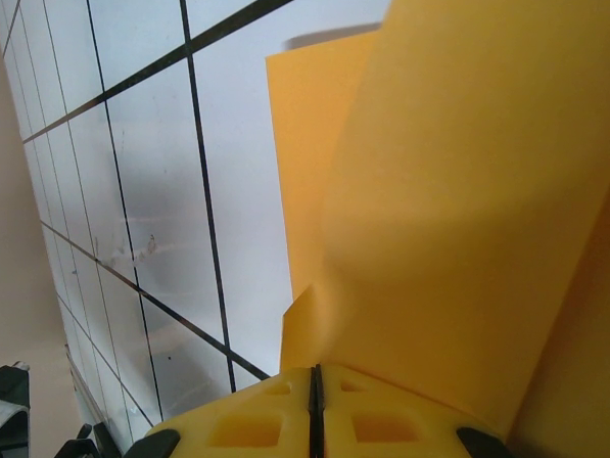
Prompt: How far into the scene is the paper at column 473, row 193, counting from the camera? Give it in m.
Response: 0.059

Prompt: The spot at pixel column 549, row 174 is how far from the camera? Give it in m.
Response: 0.052

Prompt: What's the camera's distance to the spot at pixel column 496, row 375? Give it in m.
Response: 0.062

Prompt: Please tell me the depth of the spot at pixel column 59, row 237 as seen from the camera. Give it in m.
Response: 0.423

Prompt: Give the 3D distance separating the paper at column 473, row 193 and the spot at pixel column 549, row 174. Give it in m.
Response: 0.010

